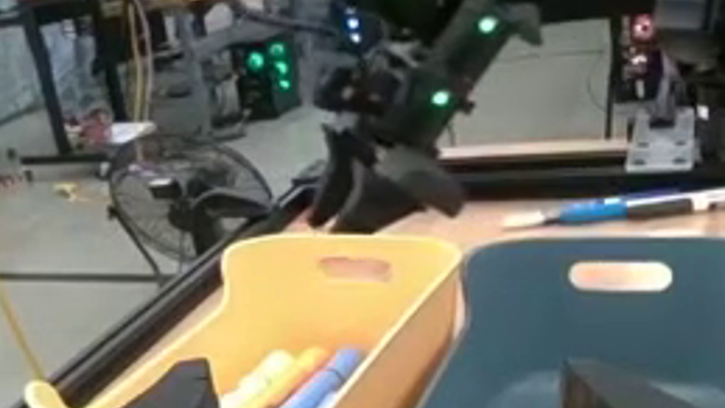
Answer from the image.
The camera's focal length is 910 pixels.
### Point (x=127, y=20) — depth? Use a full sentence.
From the viewpoint of this photo, point (x=127, y=20) is 370.7 cm away.

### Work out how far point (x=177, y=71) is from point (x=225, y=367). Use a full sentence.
A straight line from point (x=177, y=71) to point (x=225, y=367) would be 342.2 cm long.

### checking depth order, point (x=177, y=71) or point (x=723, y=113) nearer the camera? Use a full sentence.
Of point (x=177, y=71) and point (x=723, y=113), the shallower in depth is point (x=723, y=113).

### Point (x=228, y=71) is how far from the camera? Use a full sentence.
Point (x=228, y=71) sits 401.4 cm from the camera.

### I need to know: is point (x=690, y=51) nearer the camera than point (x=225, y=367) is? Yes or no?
no

